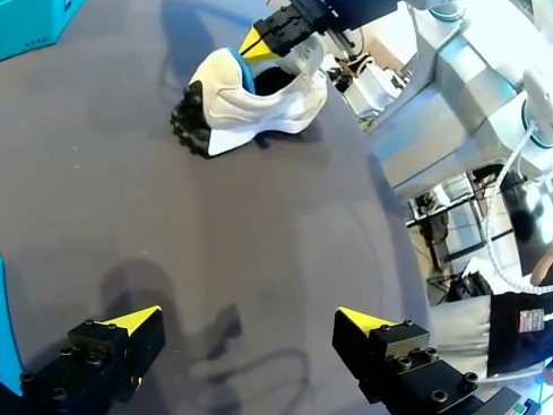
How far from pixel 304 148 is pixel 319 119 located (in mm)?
106

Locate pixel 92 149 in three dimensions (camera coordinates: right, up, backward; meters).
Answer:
(-0.207, 0.070, -0.208)

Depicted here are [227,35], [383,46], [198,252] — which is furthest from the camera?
[383,46]

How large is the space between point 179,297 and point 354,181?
1.111 ft

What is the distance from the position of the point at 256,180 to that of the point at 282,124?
96mm

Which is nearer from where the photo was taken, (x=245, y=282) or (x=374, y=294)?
(x=245, y=282)

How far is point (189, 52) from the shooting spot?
354 millimetres

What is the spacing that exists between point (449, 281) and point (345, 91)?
221.7 centimetres

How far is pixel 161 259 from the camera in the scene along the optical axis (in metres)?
0.208

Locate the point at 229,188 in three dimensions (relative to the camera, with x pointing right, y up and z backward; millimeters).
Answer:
(-56, 23, -278)

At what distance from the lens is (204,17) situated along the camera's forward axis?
0.445m

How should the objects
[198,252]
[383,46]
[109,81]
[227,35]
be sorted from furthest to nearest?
[383,46] → [227,35] → [109,81] → [198,252]

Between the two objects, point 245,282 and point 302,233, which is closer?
point 245,282

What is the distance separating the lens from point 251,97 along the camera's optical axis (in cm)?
24.5

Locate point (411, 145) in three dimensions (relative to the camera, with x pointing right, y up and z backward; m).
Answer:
(0.446, 0.207, -0.681)

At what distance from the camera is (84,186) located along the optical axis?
0.191m

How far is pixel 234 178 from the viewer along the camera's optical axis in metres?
0.288

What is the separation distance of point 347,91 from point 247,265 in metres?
2.569

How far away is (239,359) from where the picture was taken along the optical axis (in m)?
0.204

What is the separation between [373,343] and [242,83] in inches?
10.12

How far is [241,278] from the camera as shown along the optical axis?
0.793 ft

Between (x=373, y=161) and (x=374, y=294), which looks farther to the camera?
(x=373, y=161)

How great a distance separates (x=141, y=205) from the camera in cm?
21.8
